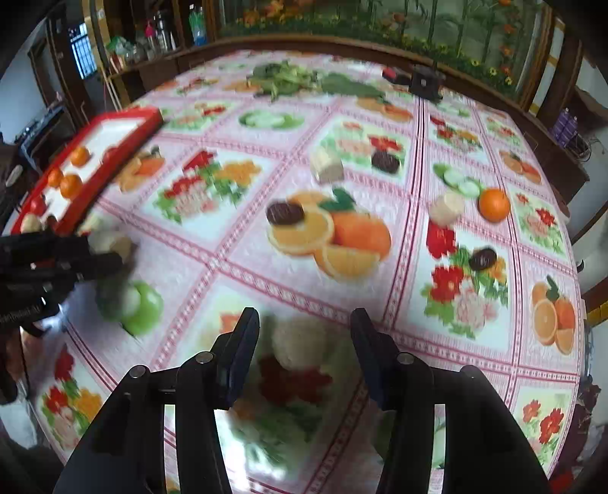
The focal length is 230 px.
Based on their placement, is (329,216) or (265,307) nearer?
(265,307)

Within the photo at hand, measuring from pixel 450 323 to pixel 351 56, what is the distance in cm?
123.5

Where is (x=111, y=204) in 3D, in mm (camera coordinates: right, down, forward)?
(-210, -54, 190)

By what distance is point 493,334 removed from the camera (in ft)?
0.408

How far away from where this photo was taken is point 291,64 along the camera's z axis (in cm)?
39.3

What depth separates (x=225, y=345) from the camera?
84 millimetres

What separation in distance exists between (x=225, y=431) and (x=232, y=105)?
37.3cm

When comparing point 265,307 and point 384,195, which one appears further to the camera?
point 384,195

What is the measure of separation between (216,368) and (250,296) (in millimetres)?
77

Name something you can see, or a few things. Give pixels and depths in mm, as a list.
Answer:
- pale chunk [300,342]: 125 mm

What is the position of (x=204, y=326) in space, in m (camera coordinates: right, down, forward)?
(-0.062, 0.047, 0.134)

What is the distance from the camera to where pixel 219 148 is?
225 mm

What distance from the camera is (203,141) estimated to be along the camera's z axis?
234mm

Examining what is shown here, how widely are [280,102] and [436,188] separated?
0.237m

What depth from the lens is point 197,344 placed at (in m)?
0.128

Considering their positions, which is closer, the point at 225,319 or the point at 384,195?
the point at 225,319

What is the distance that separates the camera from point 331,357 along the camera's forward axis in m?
0.127

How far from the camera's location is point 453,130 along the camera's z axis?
0.883 ft
